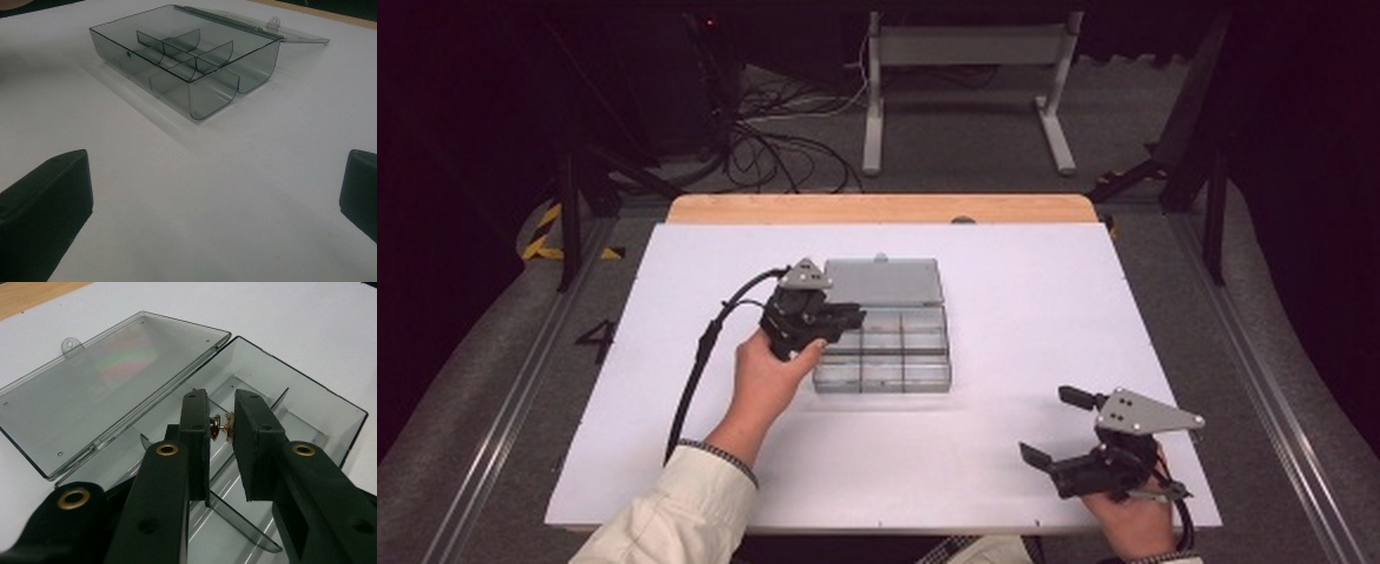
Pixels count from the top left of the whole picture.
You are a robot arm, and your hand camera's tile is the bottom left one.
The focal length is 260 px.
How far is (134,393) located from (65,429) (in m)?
0.066

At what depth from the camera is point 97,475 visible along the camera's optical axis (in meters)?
0.178

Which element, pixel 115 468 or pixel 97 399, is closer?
pixel 115 468

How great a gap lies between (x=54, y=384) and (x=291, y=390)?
213 millimetres

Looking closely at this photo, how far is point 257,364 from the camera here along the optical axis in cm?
22.8

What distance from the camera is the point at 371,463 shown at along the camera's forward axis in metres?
0.215

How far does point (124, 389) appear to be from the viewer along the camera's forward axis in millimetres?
239

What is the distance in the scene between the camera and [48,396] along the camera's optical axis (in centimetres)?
23.0

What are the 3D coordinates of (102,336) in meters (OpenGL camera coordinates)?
(-0.092, 0.092, -0.277)

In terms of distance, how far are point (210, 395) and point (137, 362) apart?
8.2 centimetres

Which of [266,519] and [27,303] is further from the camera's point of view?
[27,303]

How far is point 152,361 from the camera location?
0.862ft

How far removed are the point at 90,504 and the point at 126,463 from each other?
136mm

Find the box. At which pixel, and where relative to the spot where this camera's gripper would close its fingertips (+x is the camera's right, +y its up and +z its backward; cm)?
[305, 408], offset (9.0, 1.5, -11.3)

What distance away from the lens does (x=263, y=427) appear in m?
0.081

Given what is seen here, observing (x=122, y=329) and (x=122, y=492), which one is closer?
(x=122, y=492)

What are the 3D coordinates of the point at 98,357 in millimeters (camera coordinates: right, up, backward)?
(-90, 65, -259)

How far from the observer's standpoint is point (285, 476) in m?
0.071
